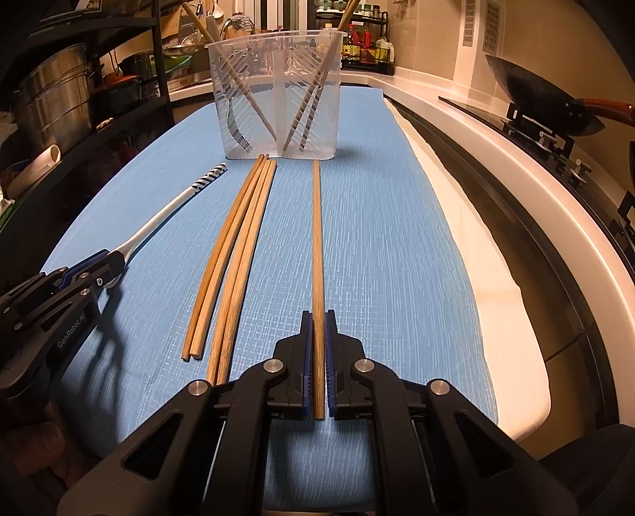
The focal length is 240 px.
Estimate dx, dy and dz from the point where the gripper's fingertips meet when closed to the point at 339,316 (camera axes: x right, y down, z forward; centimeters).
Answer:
(1.1, -0.5, 0.4)

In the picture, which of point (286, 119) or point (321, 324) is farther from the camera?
point (286, 119)

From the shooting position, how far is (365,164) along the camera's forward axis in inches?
10.27

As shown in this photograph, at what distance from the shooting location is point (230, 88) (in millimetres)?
209

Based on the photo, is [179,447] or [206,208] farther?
[206,208]

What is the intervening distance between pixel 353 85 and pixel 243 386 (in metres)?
0.993

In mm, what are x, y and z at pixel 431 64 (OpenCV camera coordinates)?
(507, -860, 725)

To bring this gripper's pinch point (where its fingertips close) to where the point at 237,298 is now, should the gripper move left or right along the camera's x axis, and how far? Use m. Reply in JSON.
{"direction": "left", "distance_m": 0.048}

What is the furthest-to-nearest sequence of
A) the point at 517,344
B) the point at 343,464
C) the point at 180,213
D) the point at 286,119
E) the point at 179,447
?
the point at 286,119, the point at 180,213, the point at 517,344, the point at 343,464, the point at 179,447

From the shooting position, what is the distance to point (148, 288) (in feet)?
0.466

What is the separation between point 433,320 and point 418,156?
0.253m

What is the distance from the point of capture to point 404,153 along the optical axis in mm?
292

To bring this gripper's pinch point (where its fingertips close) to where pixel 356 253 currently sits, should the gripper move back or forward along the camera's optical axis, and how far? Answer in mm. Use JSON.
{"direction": "forward", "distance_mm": 37}

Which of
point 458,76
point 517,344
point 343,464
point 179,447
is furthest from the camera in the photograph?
point 458,76

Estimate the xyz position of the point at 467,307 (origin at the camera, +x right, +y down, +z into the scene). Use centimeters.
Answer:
(9.8, 3.1, 13.5)

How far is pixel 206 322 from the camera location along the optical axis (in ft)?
0.410

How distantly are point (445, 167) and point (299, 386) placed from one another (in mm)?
319

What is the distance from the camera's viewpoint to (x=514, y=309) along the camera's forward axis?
13.1 cm

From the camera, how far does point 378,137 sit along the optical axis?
0.328 metres

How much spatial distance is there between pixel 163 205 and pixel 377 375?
245 mm

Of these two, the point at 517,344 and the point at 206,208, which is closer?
the point at 517,344

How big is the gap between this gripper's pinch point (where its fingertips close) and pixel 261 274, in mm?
51

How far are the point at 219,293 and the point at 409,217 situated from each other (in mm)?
159

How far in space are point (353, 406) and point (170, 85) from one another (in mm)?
1512

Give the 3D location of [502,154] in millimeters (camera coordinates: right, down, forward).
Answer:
(225, -128, 211)

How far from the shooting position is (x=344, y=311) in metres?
0.135

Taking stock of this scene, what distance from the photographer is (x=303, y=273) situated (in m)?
0.154
